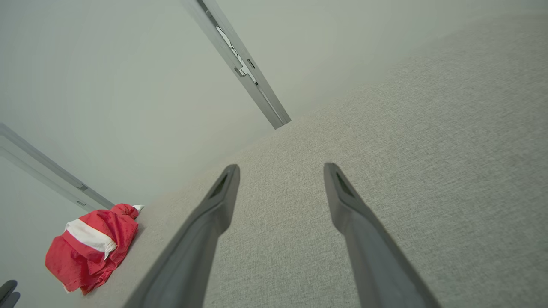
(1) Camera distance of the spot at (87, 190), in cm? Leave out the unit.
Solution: 100.0
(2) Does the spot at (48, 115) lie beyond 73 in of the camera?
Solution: No
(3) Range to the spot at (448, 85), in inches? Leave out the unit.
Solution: 10.7
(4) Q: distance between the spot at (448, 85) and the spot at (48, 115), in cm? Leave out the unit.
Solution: 125.6
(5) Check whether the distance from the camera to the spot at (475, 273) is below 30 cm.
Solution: Yes
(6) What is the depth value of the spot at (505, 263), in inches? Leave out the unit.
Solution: 5.1
